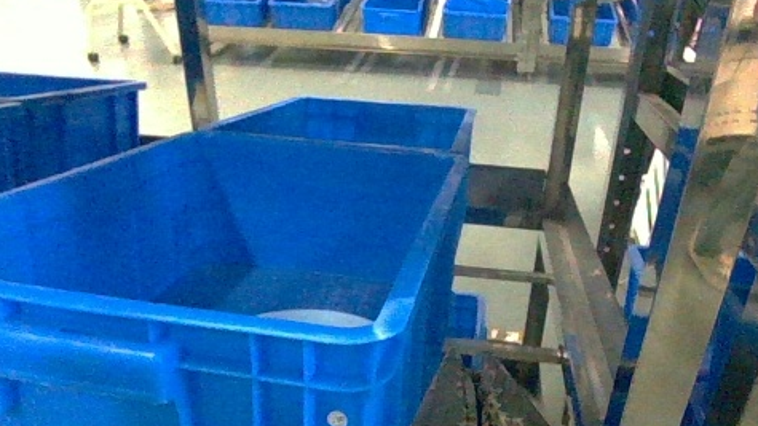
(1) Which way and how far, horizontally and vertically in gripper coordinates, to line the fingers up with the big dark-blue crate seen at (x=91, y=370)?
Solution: Left by 17 centimetres, then down by 15 centimetres
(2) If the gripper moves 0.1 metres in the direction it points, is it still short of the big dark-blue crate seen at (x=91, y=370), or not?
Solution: Yep
